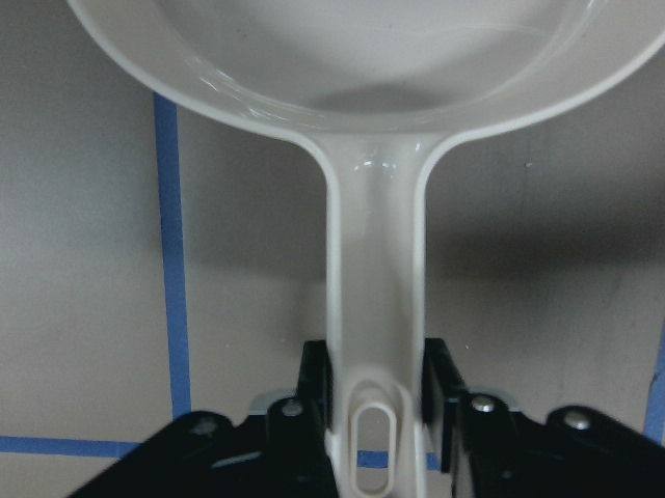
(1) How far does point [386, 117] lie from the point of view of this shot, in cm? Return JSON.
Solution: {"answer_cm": 20.4}
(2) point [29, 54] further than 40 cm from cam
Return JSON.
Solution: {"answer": false}
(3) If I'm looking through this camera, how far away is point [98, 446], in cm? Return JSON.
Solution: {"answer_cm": 25.1}
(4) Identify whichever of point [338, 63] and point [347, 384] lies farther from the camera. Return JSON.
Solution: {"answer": "point [338, 63]"}
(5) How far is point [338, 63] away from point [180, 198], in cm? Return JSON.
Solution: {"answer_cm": 9.2}
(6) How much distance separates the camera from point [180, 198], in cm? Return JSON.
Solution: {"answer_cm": 22.1}
